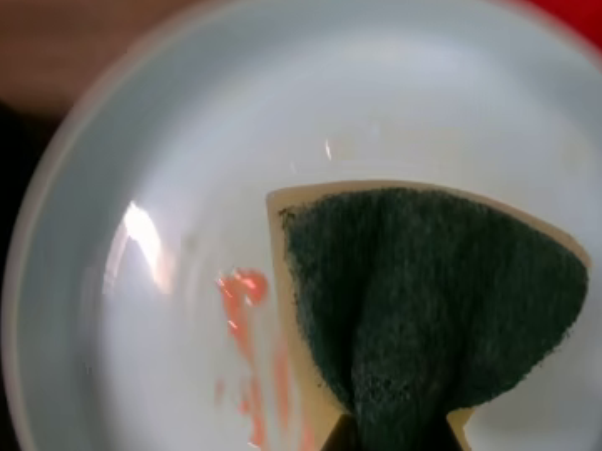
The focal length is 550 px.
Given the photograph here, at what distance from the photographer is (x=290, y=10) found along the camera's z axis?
7.13 inches

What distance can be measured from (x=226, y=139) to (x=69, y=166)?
0.049m

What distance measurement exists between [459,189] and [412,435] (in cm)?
10.4

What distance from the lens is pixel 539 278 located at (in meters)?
0.098

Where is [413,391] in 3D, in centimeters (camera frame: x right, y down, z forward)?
(1.8, 2.7, 8.4)

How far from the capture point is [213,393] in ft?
0.580

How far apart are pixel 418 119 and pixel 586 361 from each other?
93mm

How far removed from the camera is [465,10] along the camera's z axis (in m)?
0.168

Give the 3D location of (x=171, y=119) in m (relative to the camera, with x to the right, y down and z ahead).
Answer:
(-0.041, -0.034, 0.189)

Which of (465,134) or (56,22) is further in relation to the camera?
(56,22)

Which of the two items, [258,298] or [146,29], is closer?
[258,298]

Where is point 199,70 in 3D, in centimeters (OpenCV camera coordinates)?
(-3.2, -5.0, 18.7)

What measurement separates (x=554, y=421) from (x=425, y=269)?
0.098 meters

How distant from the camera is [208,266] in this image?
0.182 m

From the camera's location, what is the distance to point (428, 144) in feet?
0.558

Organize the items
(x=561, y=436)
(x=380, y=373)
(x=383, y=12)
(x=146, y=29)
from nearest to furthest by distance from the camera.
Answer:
(x=380, y=373) → (x=561, y=436) → (x=383, y=12) → (x=146, y=29)

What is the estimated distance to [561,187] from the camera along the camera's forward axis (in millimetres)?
156

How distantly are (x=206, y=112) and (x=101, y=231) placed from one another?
0.052 m

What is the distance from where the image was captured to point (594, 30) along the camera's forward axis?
172 millimetres

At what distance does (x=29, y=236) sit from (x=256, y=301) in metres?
0.072

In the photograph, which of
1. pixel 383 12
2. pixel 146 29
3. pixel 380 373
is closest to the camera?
pixel 380 373

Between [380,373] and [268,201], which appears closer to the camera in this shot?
[380,373]

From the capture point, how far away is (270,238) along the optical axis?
0.592 feet
